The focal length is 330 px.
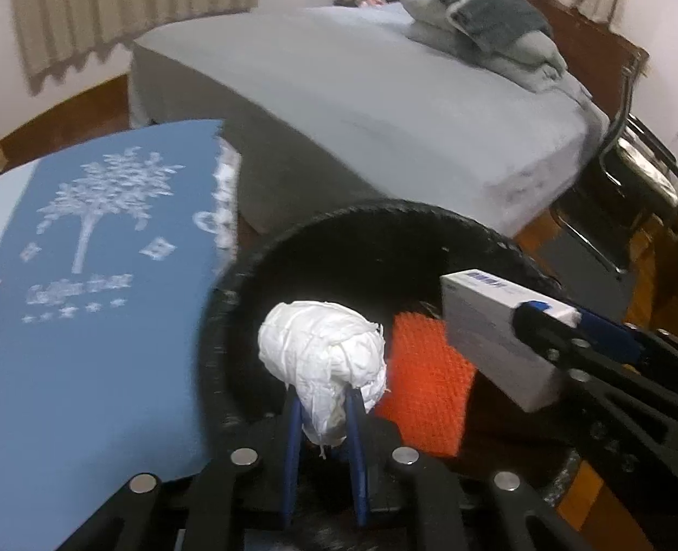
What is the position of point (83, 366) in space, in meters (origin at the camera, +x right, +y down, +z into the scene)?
(-0.211, 0.070, 0.207)

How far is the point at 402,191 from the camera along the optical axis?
48.5cm

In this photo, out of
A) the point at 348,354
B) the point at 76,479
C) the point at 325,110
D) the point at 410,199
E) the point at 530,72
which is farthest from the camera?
the point at 530,72

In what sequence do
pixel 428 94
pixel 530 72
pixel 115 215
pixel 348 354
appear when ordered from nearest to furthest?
1. pixel 348 354
2. pixel 115 215
3. pixel 428 94
4. pixel 530 72

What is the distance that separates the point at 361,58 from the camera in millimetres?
861

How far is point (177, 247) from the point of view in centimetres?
29.1

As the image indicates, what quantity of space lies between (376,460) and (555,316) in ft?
0.387

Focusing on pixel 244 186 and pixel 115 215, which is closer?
pixel 115 215

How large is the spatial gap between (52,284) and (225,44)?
1014 mm

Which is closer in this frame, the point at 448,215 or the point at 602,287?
the point at 448,215

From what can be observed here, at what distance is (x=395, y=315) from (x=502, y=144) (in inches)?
20.03

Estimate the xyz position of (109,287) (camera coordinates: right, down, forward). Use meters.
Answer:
(-0.211, 0.006, 0.254)

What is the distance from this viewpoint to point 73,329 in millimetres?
223

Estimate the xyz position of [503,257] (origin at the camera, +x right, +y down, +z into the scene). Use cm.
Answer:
(17.3, -2.2, 32.2)

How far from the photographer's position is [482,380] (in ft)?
1.060

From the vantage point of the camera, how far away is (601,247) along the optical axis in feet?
4.005

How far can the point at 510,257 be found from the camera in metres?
0.316

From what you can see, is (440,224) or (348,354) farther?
(440,224)

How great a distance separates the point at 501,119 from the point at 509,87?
18.01 inches

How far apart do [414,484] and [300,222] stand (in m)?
0.267

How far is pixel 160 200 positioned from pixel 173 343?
0.178 metres

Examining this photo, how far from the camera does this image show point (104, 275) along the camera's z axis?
0.855 feet

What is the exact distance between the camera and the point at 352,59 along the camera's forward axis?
840mm
